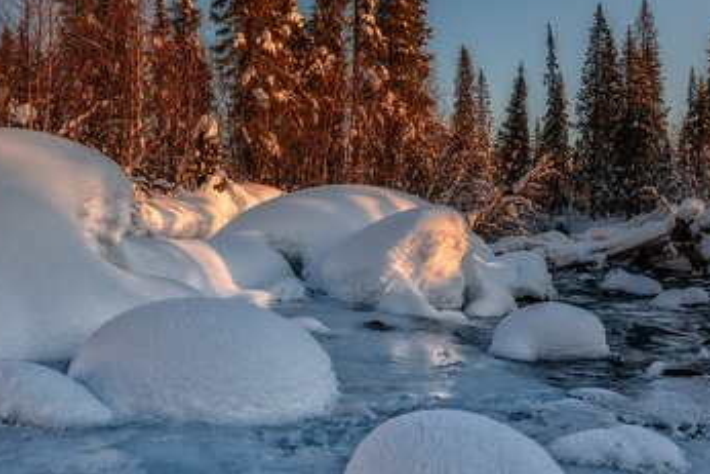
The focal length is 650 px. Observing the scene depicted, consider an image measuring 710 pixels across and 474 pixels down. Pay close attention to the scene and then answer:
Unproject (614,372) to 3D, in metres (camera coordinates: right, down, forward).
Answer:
(1.86, 0.98, 4.53)

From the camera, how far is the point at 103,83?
17.1 m

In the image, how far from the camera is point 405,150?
66.5ft

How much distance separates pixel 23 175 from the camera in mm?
4369

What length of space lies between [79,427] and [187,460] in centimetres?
65

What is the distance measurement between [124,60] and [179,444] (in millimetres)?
14544

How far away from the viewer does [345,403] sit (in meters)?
3.50

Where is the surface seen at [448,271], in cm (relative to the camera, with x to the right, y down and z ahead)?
(105, 42, 724)

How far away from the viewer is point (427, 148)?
22170mm

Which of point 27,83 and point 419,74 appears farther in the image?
point 419,74

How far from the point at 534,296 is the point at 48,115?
10.7 meters

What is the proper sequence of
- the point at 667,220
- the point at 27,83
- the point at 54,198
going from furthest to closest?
the point at 27,83
the point at 667,220
the point at 54,198

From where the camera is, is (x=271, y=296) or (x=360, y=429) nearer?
(x=360, y=429)

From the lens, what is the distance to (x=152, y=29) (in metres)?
17.4

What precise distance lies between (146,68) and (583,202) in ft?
91.4

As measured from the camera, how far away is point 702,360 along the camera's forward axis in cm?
496

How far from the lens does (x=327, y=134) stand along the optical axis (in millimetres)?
17967

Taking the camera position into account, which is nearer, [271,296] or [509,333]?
[509,333]

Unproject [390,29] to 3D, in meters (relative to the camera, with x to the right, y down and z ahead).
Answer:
(1.17, -6.60, 21.44)

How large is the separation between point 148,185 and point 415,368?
346 inches

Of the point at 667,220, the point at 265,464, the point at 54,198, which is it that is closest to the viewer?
the point at 265,464

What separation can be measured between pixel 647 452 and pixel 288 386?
1674 millimetres

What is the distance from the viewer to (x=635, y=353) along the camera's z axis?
525cm
